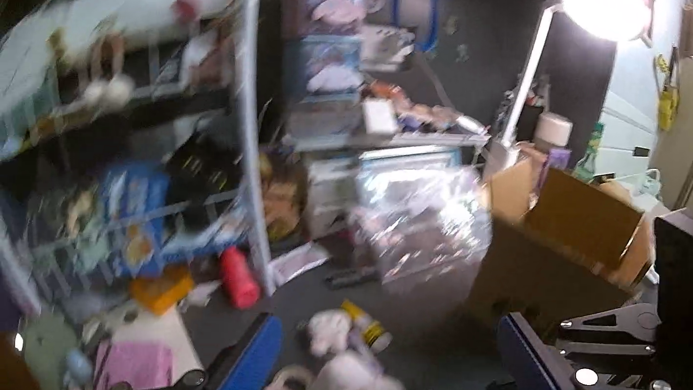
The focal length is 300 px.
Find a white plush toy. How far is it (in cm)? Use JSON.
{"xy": [330, 326], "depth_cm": 30.2}
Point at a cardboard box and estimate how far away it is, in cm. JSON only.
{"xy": [604, 235], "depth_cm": 32.5}
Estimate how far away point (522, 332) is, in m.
0.091
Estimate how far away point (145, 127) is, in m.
0.336
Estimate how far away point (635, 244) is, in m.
0.272
